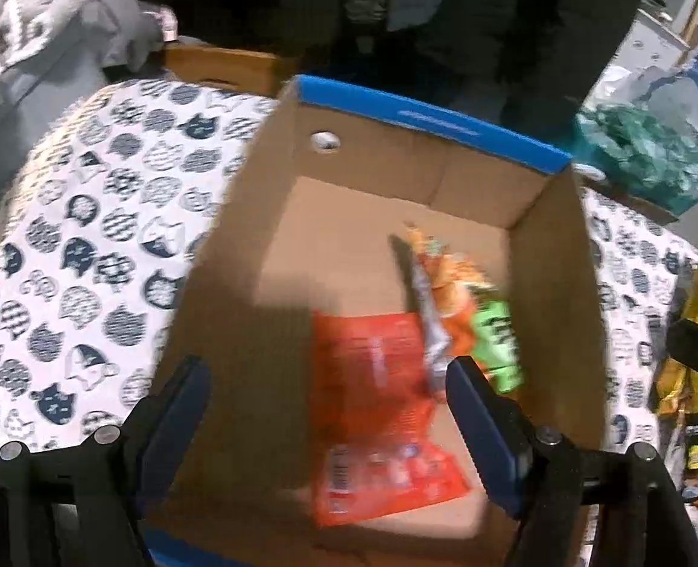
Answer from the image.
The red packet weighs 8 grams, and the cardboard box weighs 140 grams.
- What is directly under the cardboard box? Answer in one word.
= Cloth
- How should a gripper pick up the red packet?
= Pinch it gently by an edge
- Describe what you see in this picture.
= A two-fingered gripper is over an open cardboard box holding a red packet and a crumpled orange and green wrapper, on a cloth printed with cat faces.
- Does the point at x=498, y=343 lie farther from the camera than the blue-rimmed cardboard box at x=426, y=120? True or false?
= false
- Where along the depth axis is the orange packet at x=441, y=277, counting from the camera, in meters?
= 0.243
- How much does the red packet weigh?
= The red packet weighs 8 grams.
